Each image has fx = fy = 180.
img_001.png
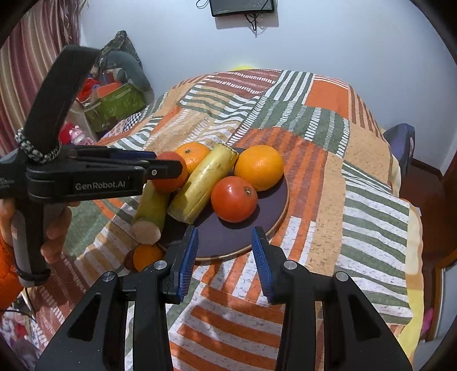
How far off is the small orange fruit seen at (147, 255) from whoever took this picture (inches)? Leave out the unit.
6.3
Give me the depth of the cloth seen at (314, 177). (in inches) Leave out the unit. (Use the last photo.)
8.8
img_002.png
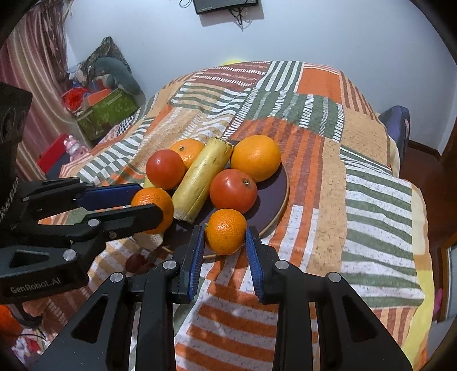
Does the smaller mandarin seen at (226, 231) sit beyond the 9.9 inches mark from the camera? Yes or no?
no
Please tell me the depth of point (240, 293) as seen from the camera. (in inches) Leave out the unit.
5.4
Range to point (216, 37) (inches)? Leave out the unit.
33.0
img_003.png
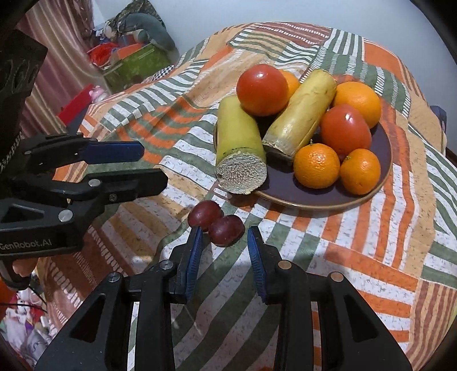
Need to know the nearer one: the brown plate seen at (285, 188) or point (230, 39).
brown plate seen at (285, 188)
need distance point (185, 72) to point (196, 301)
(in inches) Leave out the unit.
16.7
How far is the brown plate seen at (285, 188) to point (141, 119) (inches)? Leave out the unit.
9.0
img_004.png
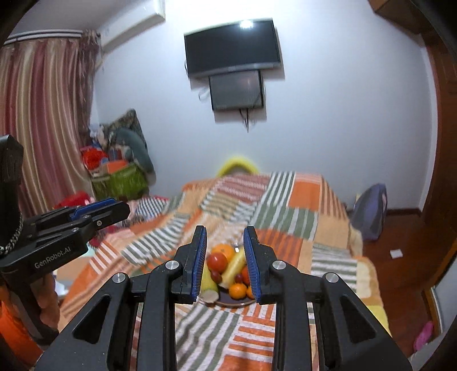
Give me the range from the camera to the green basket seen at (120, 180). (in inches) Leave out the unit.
54.6
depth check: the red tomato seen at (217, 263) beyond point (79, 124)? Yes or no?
no
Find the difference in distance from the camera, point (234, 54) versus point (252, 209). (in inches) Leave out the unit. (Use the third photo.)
5.4
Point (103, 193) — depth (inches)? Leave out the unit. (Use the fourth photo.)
55.0
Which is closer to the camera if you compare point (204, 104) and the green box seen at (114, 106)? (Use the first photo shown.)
point (204, 104)
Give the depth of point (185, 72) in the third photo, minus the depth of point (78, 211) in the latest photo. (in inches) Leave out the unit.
8.1
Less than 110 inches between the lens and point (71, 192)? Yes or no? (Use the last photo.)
yes
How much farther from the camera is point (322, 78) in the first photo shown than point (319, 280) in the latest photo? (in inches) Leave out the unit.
13.4
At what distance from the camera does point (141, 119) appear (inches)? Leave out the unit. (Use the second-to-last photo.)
9.2
